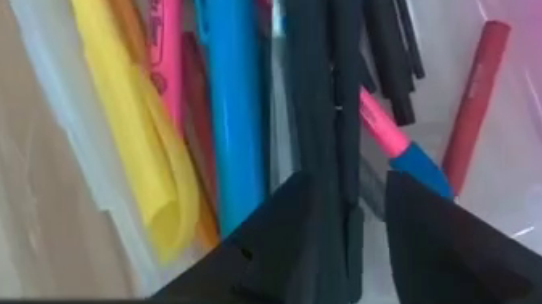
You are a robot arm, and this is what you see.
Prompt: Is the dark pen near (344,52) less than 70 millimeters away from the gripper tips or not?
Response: yes

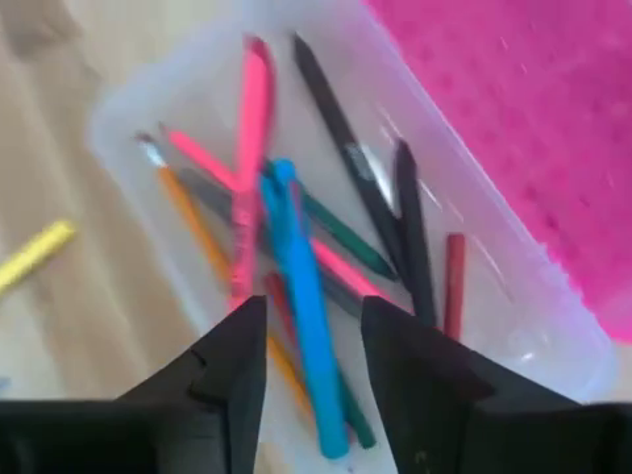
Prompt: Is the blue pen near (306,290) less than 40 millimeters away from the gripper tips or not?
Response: no

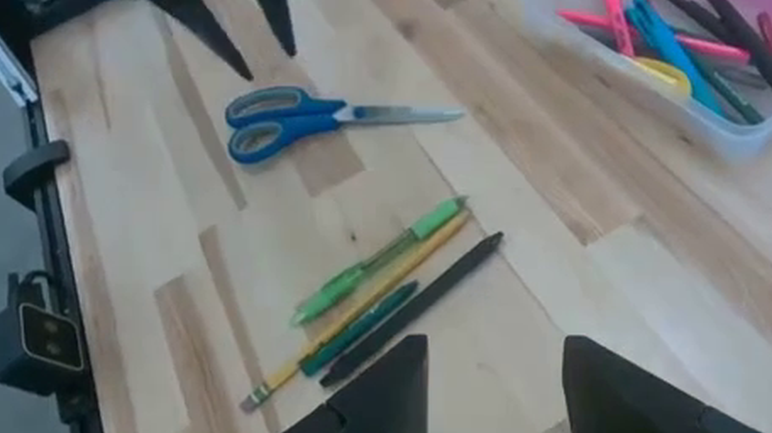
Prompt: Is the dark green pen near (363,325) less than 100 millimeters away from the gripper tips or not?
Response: no

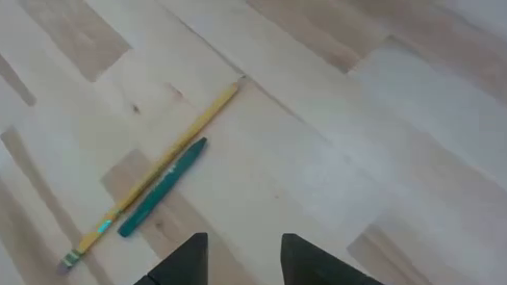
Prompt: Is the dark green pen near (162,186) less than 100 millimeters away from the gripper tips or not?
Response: no

